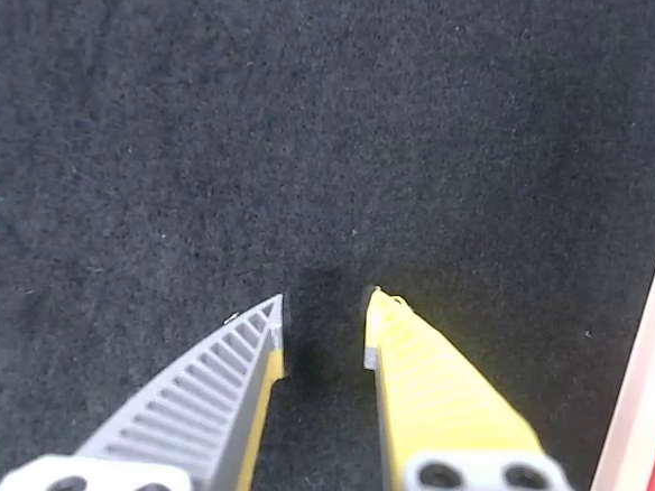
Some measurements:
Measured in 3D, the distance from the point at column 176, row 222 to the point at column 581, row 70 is thirteen centimetres.
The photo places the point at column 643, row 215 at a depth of sixteen centimetres.
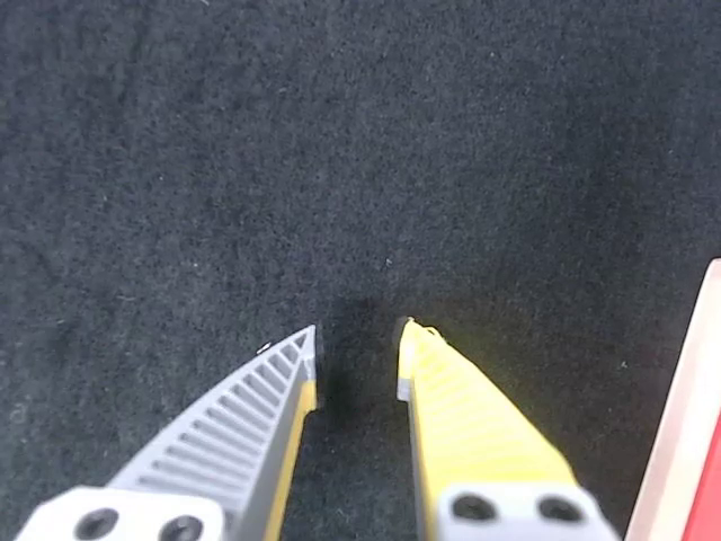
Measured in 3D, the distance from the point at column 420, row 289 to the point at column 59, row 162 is ten centimetres.
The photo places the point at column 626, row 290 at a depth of fifteen centimetres.
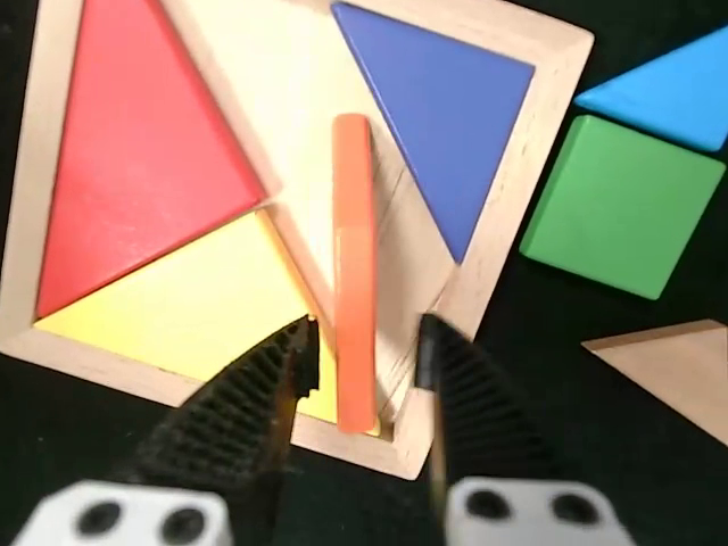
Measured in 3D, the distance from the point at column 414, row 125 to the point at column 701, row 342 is nine centimetres.
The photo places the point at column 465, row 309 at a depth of fourteen centimetres.
